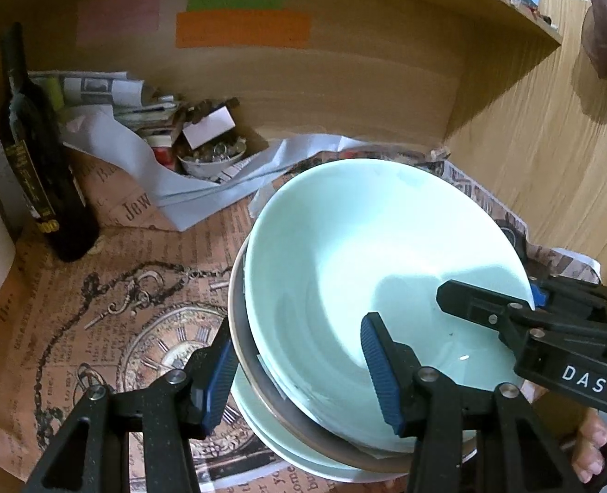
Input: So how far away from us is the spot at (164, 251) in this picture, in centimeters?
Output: 28.1 centimeters
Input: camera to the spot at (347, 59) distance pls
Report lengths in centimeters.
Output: 39.2 centimeters
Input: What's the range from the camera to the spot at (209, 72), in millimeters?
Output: 363 millimeters
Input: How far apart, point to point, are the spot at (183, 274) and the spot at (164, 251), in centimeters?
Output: 4.5 centimeters
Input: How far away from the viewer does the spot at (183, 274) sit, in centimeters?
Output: 26.0 centimeters
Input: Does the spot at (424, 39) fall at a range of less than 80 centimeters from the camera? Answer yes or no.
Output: yes
